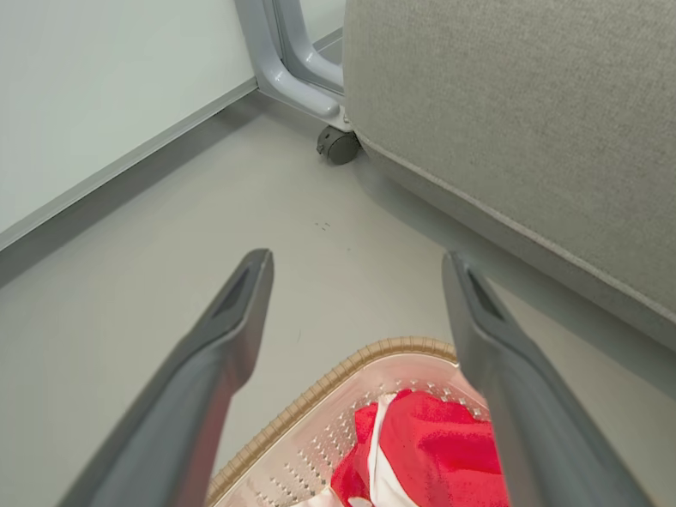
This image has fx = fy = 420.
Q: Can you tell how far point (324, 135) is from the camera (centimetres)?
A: Approx. 61.1 cm
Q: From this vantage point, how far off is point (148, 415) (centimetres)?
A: Approx. 6.3 cm
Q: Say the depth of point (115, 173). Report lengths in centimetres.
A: Approx. 56.6 cm
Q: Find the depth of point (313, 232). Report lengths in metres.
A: Approx. 0.557 m
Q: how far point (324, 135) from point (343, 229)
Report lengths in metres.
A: Approx. 0.154 m
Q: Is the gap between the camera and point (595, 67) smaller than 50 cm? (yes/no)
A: Yes
